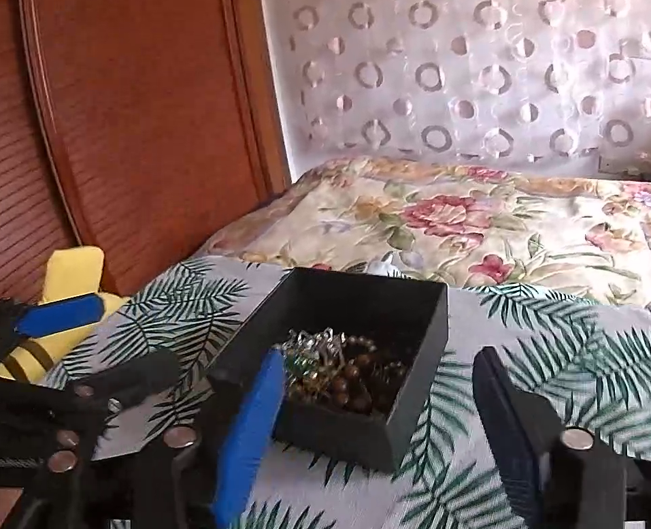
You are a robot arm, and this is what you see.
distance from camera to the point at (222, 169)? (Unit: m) 1.29 m.
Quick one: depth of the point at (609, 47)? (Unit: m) 1.38 m.
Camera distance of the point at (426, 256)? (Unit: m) 0.95 m.
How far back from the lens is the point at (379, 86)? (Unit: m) 2.01 m.
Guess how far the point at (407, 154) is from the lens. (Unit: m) 2.15 m.
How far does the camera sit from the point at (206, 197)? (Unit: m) 1.24 m.
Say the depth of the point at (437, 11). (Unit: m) 1.68 m.
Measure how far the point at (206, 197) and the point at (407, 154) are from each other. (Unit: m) 1.27 m.
